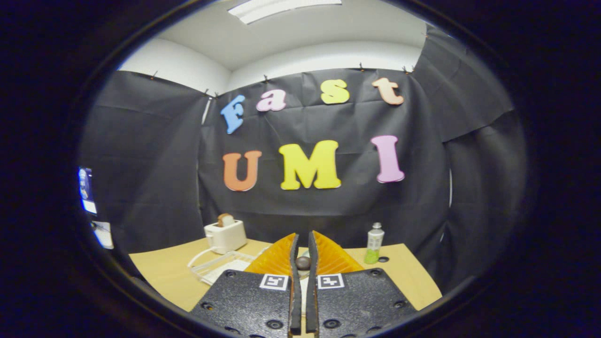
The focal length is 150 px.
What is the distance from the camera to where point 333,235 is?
0.80 meters

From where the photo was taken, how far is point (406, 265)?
37.8 centimetres

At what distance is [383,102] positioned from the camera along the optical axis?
800 millimetres

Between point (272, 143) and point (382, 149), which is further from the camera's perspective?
point (272, 143)

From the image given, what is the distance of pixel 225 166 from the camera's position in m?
0.98

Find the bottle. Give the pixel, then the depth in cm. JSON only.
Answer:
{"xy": [373, 243], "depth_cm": 47.9}

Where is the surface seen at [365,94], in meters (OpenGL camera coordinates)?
(0.415, 0.613, -0.831)

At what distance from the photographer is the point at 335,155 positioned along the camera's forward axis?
84.2 centimetres

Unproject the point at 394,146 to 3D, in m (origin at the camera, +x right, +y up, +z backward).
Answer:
(0.527, 0.180, -0.768)

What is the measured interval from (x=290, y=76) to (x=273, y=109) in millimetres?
382

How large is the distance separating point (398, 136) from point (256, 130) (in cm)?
92.1

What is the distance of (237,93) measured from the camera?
1.04m

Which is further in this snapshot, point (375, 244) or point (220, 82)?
point (220, 82)

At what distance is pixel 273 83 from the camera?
0.98 m

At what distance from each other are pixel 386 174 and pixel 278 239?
79.1 centimetres

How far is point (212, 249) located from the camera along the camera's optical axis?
1.722 feet

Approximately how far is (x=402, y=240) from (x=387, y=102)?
1.03 m

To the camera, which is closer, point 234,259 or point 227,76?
point 234,259
